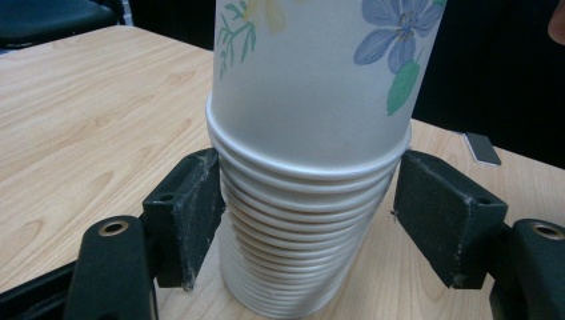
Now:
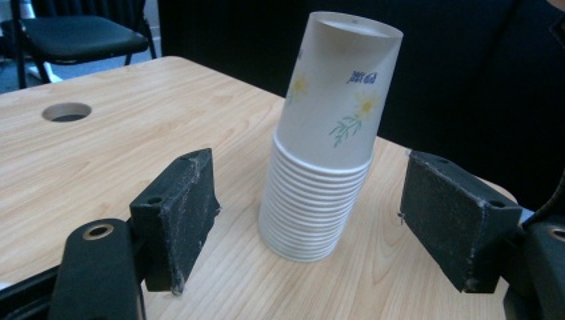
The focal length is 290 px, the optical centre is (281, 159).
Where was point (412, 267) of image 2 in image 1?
out of view
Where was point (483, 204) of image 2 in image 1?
on the gripper
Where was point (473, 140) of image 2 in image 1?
[494, 102]
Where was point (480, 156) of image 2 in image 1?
[502, 120]
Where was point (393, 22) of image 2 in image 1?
out of view
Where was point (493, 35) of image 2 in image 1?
out of view
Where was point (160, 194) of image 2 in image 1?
on the gripper
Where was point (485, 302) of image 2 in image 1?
out of view
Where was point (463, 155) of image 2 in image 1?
[482, 120]
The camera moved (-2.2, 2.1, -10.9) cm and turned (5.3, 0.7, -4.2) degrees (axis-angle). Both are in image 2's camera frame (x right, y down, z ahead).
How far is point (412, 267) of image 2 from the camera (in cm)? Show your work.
Same point in image 1: out of view, so can't triangulate
Depth ≈ 24.9 cm
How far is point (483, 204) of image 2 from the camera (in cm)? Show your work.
Same point in image 1: it moves with the camera, so can't triangulate
Depth ≈ 6.9 cm
